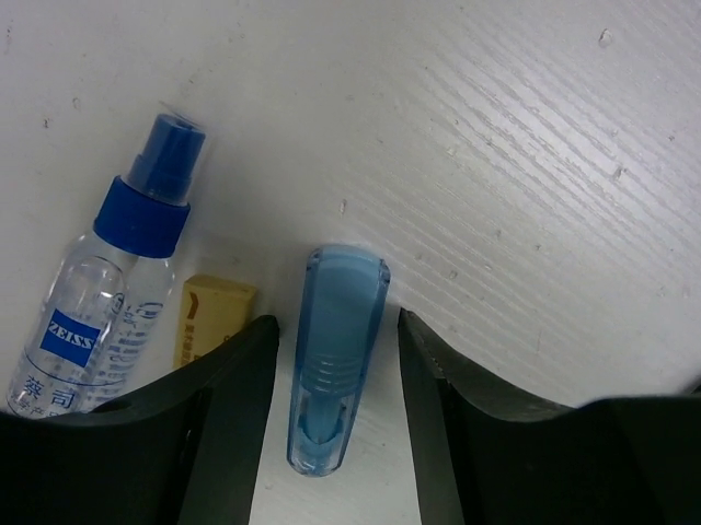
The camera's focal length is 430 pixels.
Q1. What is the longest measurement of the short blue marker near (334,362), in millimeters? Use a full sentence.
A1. Tip to tip, the short blue marker near (334,362) measures about 82 millimeters.

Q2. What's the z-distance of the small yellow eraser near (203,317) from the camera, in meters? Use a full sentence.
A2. The distance between the lens and the small yellow eraser near (203,317) is 0.137 meters.

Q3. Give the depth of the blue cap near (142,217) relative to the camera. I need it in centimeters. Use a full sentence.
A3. The blue cap near (142,217) lies at roughly 11.7 centimeters from the camera.

